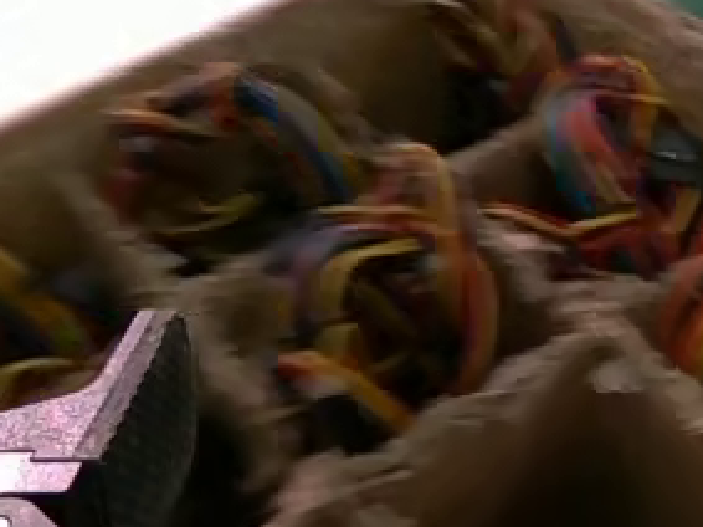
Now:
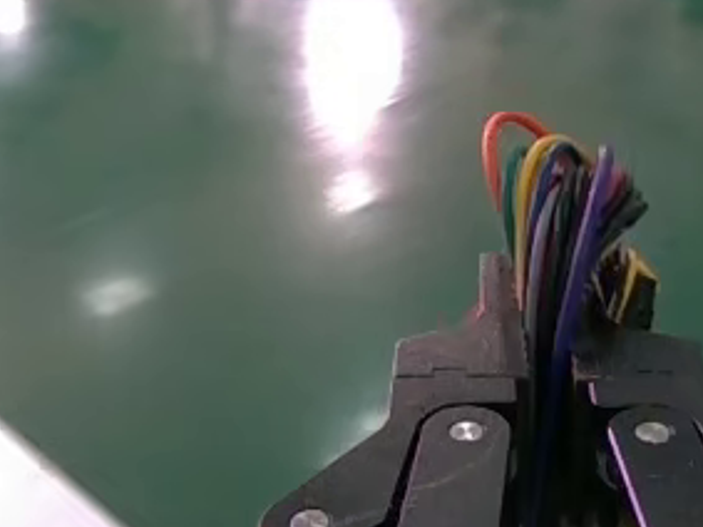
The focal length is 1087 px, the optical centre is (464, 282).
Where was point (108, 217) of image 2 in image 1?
out of view
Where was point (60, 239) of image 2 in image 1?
out of view
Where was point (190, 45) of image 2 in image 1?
out of view
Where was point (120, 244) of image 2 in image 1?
out of view
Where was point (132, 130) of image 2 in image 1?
out of view
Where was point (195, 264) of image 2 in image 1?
out of view
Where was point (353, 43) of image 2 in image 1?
out of view
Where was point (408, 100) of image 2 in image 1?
out of view
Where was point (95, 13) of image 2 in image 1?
out of view
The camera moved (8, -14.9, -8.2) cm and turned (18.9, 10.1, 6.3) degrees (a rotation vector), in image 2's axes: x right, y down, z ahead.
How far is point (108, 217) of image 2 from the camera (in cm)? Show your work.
In image 1: out of view, so can't triangulate
Depth ≈ 265.6 cm
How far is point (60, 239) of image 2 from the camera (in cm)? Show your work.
In image 1: out of view, so can't triangulate
Depth ≈ 255.0 cm
